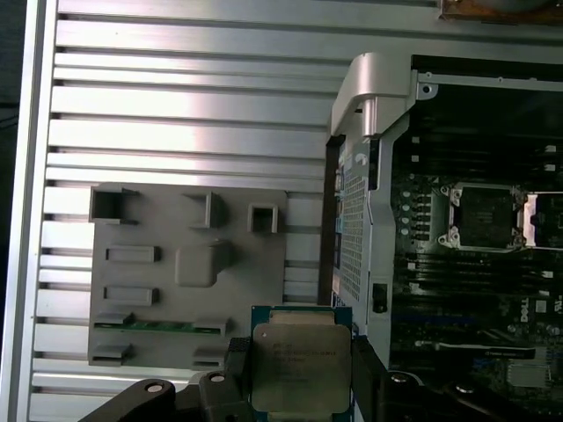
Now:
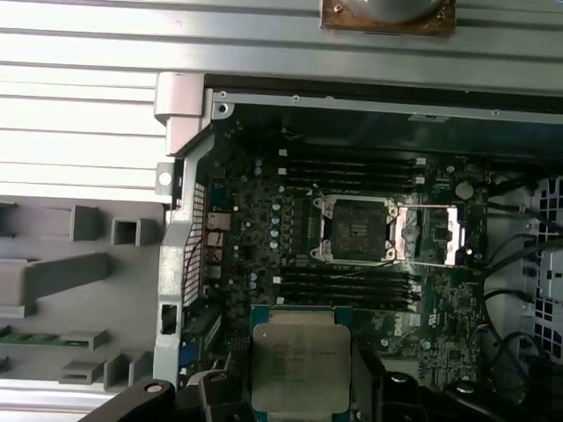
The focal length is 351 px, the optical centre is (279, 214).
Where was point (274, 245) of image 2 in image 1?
[405, 232]
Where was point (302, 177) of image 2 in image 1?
[429, 165]
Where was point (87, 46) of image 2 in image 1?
[205, 34]
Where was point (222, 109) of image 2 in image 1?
[425, 90]
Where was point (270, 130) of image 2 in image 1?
[419, 116]
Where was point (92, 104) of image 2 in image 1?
[211, 92]
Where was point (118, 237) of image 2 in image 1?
[252, 224]
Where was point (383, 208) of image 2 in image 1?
[508, 196]
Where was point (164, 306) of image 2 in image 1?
[373, 285]
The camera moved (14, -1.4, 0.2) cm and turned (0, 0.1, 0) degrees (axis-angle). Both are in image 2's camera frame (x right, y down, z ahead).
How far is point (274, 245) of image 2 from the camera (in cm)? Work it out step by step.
Match in image 1: (405, 232)
Lens distortion: small
Corrected for the turn = (405, 232) rotated by (0, -0.1, 0) degrees = (404, 232)
Disparity in x = 404 - 274 = 130 px
Pixels from centre = 404 - 279 = 125 px
Depth = (focal length * move right - pixels from centre * move ahead) / disparity = (351 * 14 - 125 * 0.2) / 130 = (4914 - 25) / 130 = 4889 / 130 = 37.6 cm
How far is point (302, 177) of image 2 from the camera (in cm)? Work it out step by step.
Match in image 1: (429, 165)
Lens distortion: small
Corrected for the turn = (429, 165) rotated by (0, -0.1, 0) degrees = (428, 165)
Disparity in x = 428 - 302 = 126 px
Pixels from centre = 428 - 279 = 149 px
Depth = (focal length * move right - pixels from centre * move ahead) / disparity = (351 * 14 - 149 * 0.2) / 126 = (4914 - 29.8) / 126 = 4884.2 / 126 = 38.8 cm
